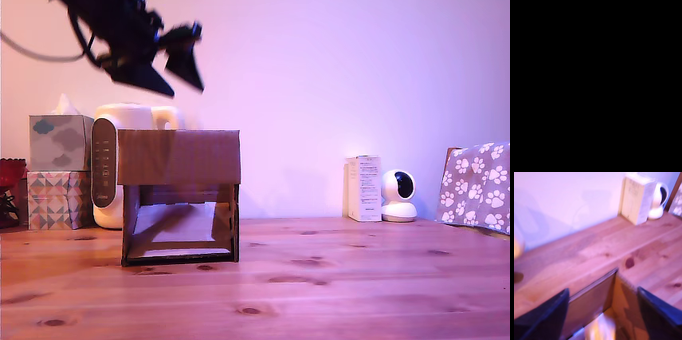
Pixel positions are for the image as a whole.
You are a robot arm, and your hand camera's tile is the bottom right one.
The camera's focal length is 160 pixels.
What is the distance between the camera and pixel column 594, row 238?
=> 539 millimeters
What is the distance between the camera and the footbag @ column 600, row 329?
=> 293 millimeters
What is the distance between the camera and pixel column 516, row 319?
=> 81 millimeters
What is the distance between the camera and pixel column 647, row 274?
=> 438 millimeters
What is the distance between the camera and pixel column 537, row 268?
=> 452 millimeters
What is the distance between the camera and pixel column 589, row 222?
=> 567 millimeters
